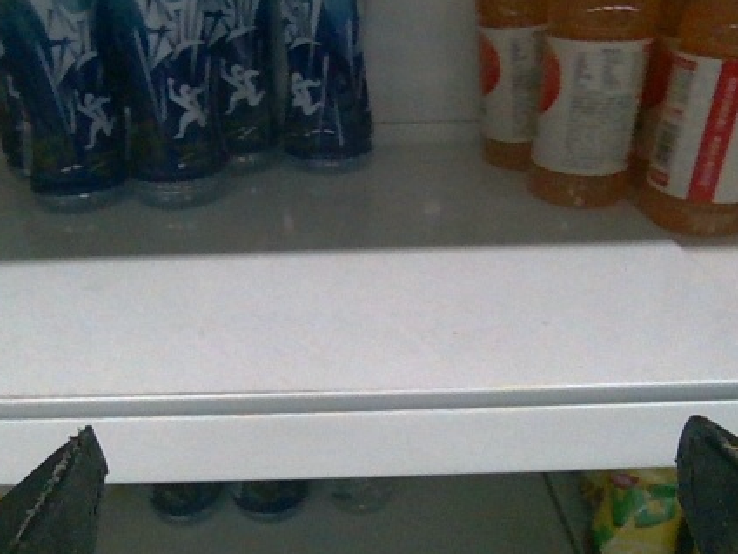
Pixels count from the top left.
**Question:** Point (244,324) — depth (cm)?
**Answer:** 33.7

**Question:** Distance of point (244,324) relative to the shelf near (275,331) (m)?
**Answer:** 0.017

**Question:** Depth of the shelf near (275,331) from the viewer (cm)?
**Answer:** 33.2

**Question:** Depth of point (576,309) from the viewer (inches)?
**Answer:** 14.0

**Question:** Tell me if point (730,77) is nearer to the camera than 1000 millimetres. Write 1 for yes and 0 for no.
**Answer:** 1

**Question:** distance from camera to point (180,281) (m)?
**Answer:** 0.380

